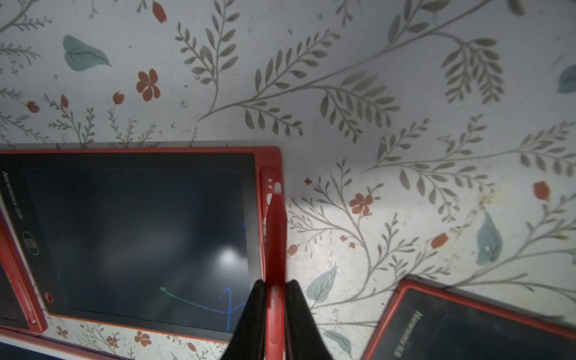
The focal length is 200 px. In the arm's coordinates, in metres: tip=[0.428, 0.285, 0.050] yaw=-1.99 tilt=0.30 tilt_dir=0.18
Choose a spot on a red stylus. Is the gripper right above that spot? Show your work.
Red stylus: at (274, 299)
Where the gripper would land: (280, 292)
Error right in the picture ~ -0.001 m
Error up in the picture ~ 0.003 m
Picture right, in the arm's axes = (cos(yaw), sin(yaw)) = (cos(-1.99), sin(-1.99)) = (-0.407, -0.913)
Picture up, in the arm's axes = (-sin(yaw), cos(yaw)) = (0.913, -0.407)
Move = error right * picture right + error up * picture up = -0.001 * (-0.407, -0.913) + 0.003 * (0.913, -0.407) = (0.003, 0.000) m
Target = tip + move = (0.428, 0.285) + (0.003, 0.000) = (0.431, 0.285) m
Length of the move = sqrt(0.003**2 + 0.000**2) = 0.003 m
Lined up (within 0.02 m)? 0.003 < 0.02, so yes
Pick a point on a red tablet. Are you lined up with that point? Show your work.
Red tablet: at (139, 226)
Where the gripper would land: (280, 292)
Error right in the picture ~ -0.109 m
Error up in the picture ~ 0.005 m
Picture right, in the arm's axes = (cos(yaw), sin(yaw)) = (cos(-1.99), sin(-1.99)) = (-0.407, -0.913)
Picture up, in the arm's axes = (-sin(yaw), cos(yaw)) = (0.913, -0.407)
Move = error right * picture right + error up * picture up = -0.109 * (-0.407, -0.913) + 0.005 * (0.913, -0.407) = (0.049, 0.097) m
Target = tip + move = (0.428, 0.285) + (0.049, 0.097) = (0.477, 0.382) m
Length of the move = sqrt(0.049**2 + 0.097**2) = 0.109 m
Lined up (within 0.02 m)? 0.109 >= 0.02, so no
